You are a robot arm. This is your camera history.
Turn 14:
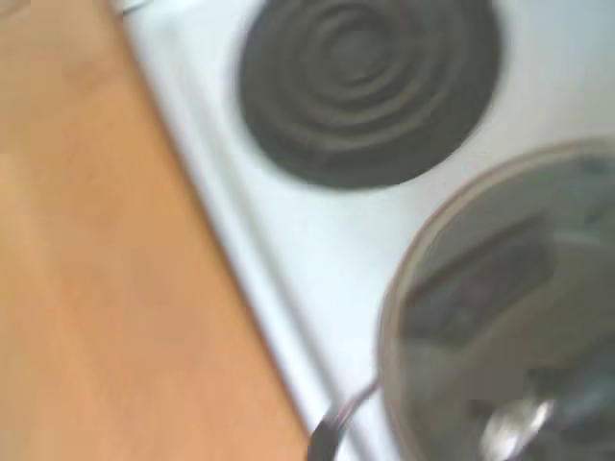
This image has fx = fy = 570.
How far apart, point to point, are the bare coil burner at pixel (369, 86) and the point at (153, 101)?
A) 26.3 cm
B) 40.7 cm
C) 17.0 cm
C
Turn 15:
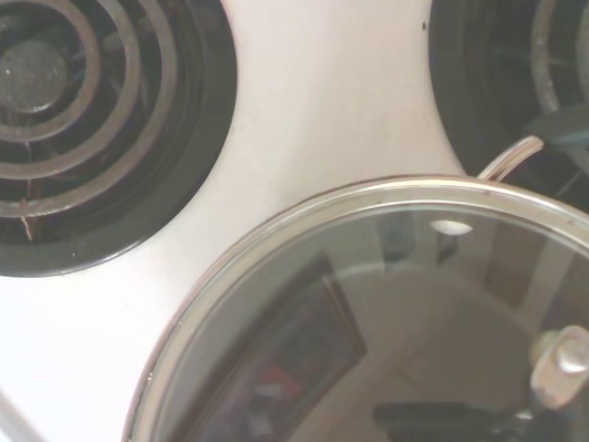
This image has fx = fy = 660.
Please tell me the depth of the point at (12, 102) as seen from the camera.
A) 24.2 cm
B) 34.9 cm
B
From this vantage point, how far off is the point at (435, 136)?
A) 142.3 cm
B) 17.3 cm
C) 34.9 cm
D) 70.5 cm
C
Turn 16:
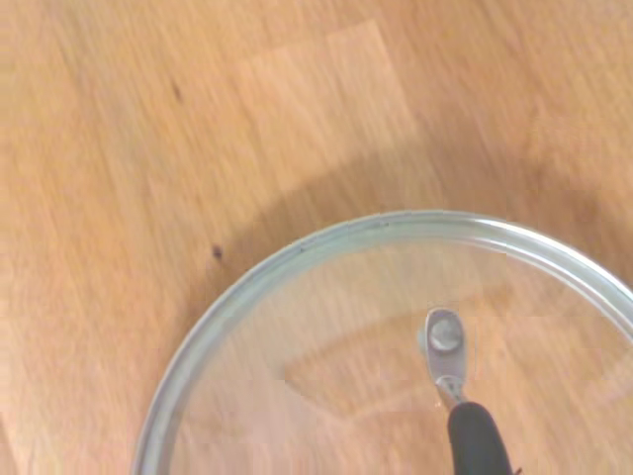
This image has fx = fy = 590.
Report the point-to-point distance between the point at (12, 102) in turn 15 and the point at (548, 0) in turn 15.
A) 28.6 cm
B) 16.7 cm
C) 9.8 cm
A
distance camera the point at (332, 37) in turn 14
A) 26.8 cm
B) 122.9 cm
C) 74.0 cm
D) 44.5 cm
D
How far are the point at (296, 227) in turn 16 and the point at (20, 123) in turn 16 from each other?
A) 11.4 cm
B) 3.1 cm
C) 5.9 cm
A
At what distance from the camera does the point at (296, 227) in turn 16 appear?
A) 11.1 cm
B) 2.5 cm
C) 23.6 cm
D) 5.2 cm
C
